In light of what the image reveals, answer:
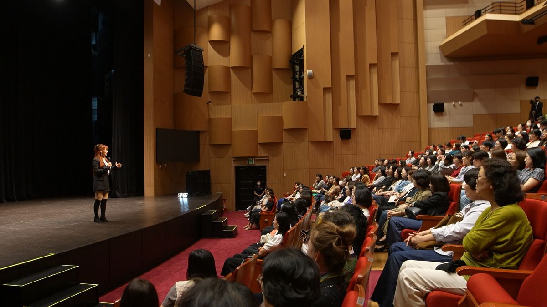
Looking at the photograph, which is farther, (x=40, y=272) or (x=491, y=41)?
(x=491, y=41)

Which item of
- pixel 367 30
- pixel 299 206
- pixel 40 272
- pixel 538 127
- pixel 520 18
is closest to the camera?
pixel 40 272

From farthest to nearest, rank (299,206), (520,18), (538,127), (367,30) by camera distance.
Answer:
(367,30) → (520,18) → (538,127) → (299,206)

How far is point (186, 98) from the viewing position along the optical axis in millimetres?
10711

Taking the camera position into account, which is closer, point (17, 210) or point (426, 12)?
point (17, 210)

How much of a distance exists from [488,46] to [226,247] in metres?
9.22

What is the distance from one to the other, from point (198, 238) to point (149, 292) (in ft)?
15.8

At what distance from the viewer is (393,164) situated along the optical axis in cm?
727

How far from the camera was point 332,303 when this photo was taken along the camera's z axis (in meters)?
1.33

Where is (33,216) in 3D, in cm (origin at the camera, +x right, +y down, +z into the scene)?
(-377, 99, 561)

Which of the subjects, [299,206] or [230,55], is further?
[230,55]

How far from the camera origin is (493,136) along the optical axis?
779cm

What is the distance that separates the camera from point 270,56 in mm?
11266

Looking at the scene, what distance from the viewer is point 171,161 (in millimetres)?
9938

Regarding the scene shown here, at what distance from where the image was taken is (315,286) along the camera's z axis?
1.06m

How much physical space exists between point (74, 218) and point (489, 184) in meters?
5.42

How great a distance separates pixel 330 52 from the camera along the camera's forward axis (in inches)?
410

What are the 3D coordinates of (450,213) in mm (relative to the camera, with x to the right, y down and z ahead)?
(1505, 515, 3029)

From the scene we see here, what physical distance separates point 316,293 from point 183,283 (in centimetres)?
122

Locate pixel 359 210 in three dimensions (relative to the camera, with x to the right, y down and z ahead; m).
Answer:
(0.72, 0.48, 2.98)

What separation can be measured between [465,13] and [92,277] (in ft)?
39.1

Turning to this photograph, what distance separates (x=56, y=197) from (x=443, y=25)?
1220 cm

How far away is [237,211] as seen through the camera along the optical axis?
421 inches
